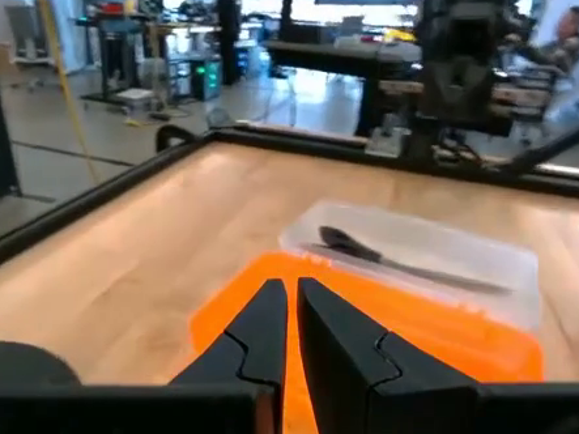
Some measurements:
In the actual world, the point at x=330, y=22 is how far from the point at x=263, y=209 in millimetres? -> approx 896 mm
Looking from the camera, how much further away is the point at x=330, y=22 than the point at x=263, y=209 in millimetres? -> That's about 690 mm.
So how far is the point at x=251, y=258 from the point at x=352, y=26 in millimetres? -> Roughly 1102 mm in a straight line.
